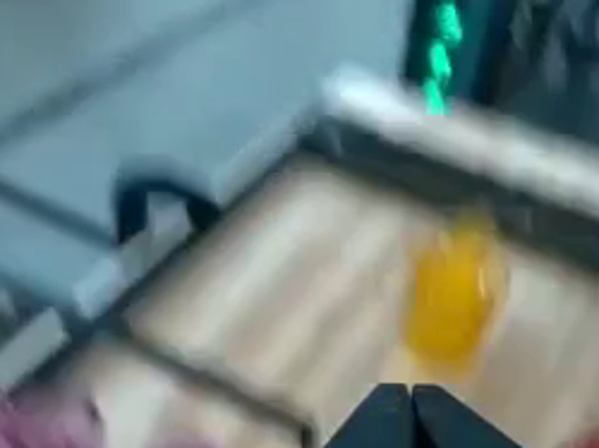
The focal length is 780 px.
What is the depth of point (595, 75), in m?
2.751
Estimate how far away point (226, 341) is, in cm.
57.3
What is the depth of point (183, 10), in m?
2.919
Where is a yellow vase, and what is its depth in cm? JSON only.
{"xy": [461, 267], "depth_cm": 53.7}
